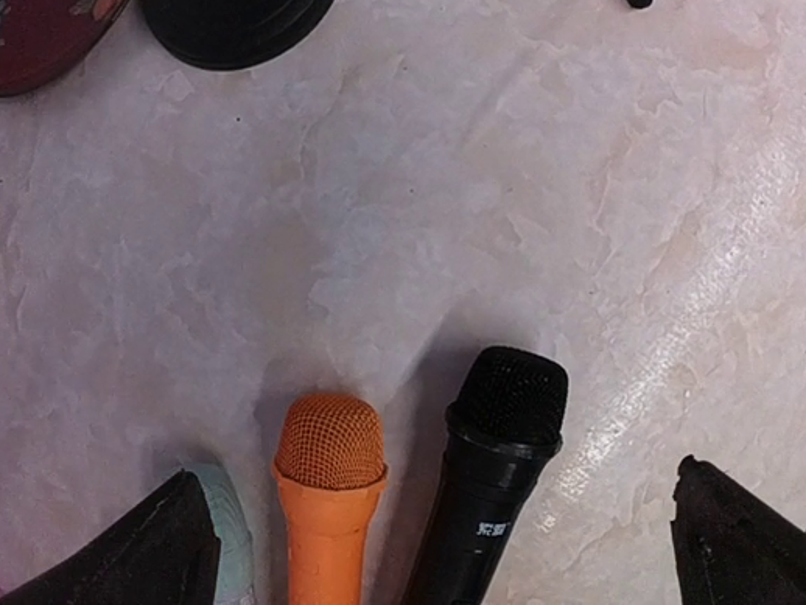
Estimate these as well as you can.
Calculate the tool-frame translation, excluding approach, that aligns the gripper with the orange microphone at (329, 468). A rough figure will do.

0.04 m to the left, 0.08 m down.

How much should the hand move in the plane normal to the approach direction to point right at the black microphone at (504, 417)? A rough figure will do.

0.03 m to the right, 0.07 m down.

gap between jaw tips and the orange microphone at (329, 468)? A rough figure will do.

0.12 m.

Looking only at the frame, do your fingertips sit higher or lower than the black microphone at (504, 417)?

Lower.

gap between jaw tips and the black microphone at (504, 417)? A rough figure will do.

0.11 m.

